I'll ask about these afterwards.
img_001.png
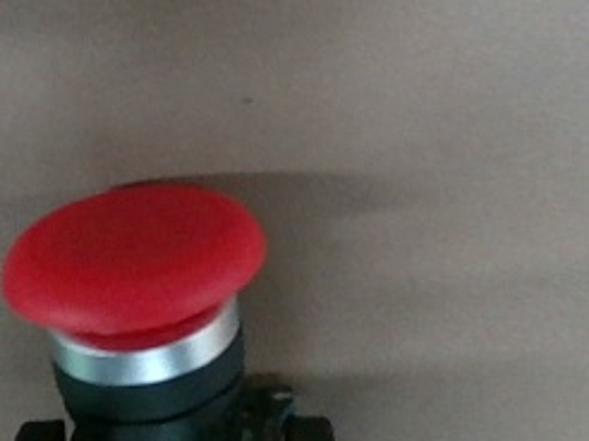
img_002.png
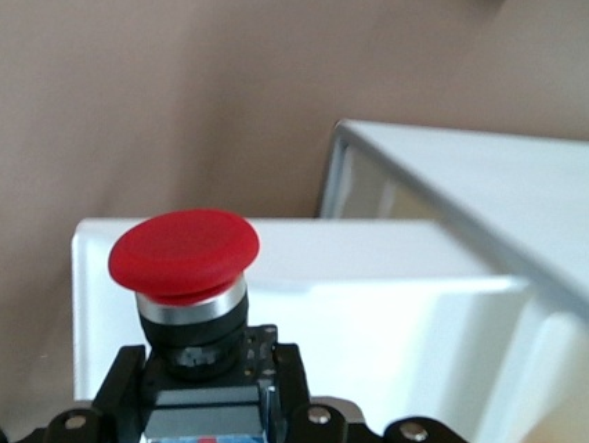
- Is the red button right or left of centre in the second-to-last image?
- Left.
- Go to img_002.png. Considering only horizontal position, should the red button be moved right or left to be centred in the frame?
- Right.
